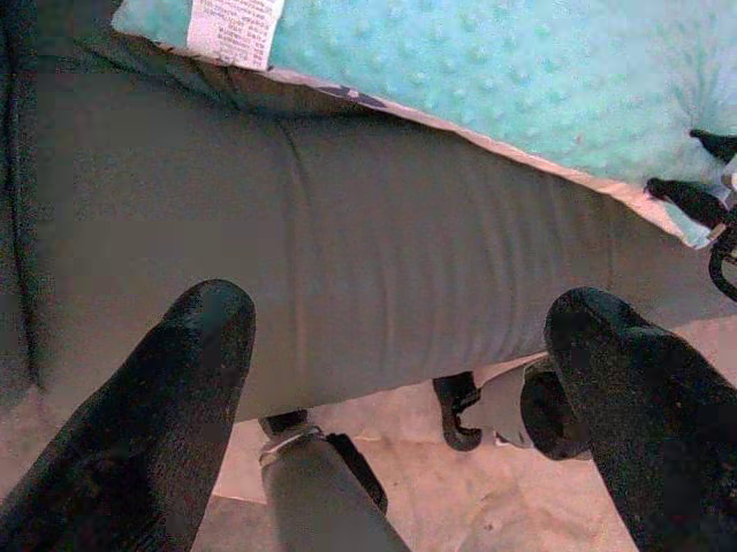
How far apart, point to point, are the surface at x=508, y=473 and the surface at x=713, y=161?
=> 658 millimeters
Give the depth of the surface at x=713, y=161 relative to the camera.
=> 313 millimeters
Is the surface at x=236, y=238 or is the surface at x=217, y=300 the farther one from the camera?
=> the surface at x=236, y=238
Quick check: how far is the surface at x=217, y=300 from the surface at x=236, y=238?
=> 203 millimeters
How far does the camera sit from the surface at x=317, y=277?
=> 300 millimeters
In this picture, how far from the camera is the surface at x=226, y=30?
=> 266 millimeters
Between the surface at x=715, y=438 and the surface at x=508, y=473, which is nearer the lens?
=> the surface at x=715, y=438
